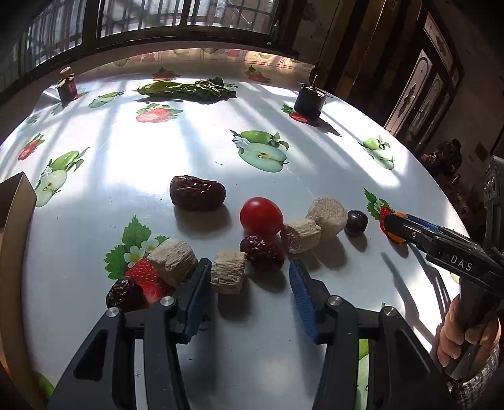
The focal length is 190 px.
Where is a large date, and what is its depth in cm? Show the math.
Position in the image: (197, 192)
Opposite edges: (169, 189), (224, 200)
Size in pixels = √((224 − 169)² + (200 − 189)²) = 56 px
Actual size ≈ 4.3 cm
Distance from the camera = focal length × actual size / size in pixels = 190 × 4.3 / 56 = 14.6 cm
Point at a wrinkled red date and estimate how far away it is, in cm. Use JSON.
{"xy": [261, 252], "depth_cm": 12.4}
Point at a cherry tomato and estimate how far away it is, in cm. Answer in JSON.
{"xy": [261, 214], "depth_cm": 13.2}
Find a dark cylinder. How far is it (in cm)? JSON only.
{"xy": [310, 101], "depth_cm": 32.1}
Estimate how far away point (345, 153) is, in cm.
28.3
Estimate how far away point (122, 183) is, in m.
0.152
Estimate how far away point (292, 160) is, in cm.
22.8
